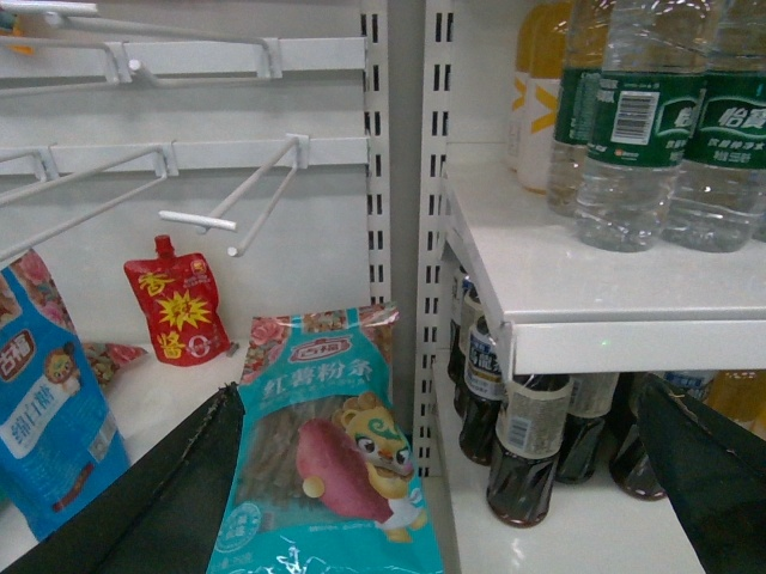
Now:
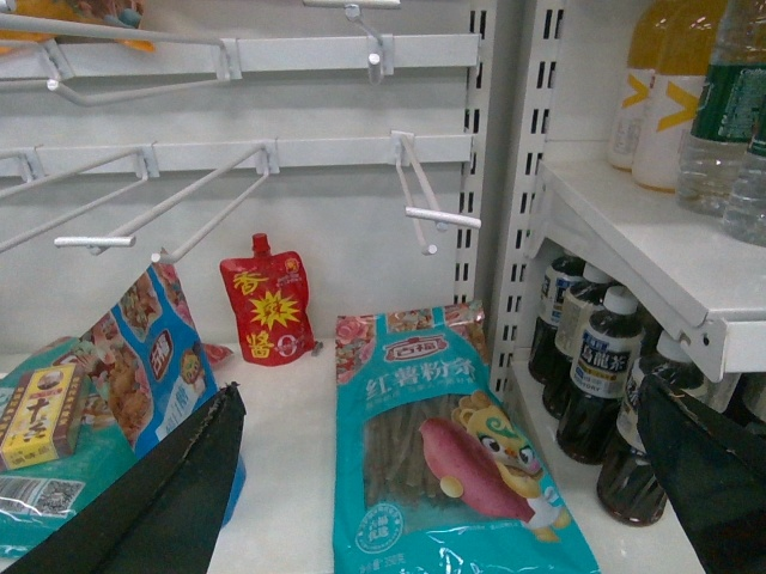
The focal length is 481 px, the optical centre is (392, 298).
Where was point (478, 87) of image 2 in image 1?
[376, 90]
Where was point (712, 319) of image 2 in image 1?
[507, 322]
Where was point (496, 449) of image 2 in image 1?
[370, 450]
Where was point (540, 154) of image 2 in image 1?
[443, 156]
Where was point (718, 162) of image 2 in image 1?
[575, 164]
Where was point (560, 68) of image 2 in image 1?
[455, 71]
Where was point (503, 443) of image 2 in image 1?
[380, 444]
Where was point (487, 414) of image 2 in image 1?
[371, 415]
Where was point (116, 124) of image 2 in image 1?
[13, 127]
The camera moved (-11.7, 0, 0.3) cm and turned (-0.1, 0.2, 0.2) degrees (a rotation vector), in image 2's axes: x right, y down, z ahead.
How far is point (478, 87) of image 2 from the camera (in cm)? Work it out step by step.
Match in image 1: (376, 90)
Lens distortion: small
Corrected for the turn = (376, 90) rotated by (0.1, -0.2, -0.2) degrees = (374, 89)
Disparity in x = 374 − 478 = -104 px
Pixels from centre = 374 − 392 = -18 px
Depth = (focal length × move right − pixels from centre × move ahead) ÷ disparity = (481 × (-11.7) − (-18) × 0.3) ÷ (-104) = (-5627.7 − (-5.4)) ÷ (-104) = -5622.3 ÷ (-104) = 54.1 cm
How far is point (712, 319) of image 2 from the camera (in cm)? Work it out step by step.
Match in image 1: (507, 322)
Lens distortion: small
Corrected for the turn = (507, 322) rotated by (0.1, -0.2, -0.2) degrees = (505, 321)
Disparity in x = 505 − 712 = -207 px
Pixels from centre = 505 − 392 = 113 px
Depth = (focal length × move right − pixels from centre × move ahead) ÷ disparity = (481 × (-11.7) − 113 × 0.3) ÷ (-207) = (-5627.7 − 33.9) ÷ (-207) = -5661.6 ÷ (-207) = 27.4 cm
